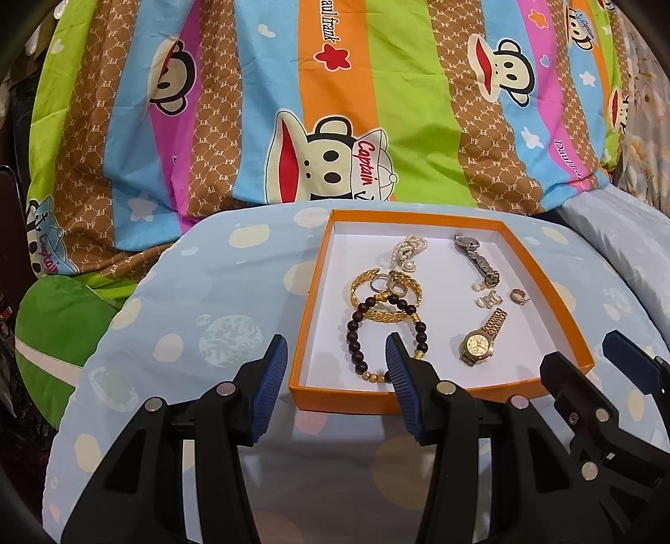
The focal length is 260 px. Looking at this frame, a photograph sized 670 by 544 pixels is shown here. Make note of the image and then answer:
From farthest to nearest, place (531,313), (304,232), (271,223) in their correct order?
(271,223), (304,232), (531,313)

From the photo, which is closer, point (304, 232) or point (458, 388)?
point (458, 388)

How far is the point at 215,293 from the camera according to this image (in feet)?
0.726

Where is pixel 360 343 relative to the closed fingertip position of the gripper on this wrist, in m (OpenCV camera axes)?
(0.018, 0.015, 0.046)

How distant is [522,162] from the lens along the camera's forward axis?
0.370 metres

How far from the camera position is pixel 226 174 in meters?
0.394

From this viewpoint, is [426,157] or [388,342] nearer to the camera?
[388,342]

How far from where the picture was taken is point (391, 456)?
113 mm

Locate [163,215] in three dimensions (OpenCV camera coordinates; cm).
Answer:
(-34.1, -11.2, 42.2)

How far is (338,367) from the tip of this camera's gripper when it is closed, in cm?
4.1

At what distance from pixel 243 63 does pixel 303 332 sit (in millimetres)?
474

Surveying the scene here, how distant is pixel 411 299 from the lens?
8.25 inches

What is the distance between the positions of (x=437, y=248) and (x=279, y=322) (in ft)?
0.599

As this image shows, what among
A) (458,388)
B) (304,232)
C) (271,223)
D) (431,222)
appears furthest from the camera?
(271,223)

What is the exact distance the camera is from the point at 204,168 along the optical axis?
0.404 metres

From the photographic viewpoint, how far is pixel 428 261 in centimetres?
25.0

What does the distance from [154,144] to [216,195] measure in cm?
19.1

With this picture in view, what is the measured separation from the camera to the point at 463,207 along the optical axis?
350mm

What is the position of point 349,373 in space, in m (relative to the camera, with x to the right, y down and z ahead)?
(0.010, 0.065, 0.156)

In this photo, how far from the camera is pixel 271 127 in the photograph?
1.215ft

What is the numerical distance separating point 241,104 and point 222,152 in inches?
3.80

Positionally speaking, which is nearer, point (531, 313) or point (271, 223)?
point (531, 313)

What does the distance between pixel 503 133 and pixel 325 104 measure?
0.346 metres

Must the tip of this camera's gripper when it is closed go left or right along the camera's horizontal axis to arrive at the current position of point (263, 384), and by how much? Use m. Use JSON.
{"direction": "left", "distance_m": 0.025}

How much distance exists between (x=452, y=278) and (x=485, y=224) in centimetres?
9.6

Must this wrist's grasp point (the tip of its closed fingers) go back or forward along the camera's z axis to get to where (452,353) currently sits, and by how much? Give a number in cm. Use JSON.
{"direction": "forward", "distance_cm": 3.3}

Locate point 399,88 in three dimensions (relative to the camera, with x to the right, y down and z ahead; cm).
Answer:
(11.5, -32.8, 36.8)
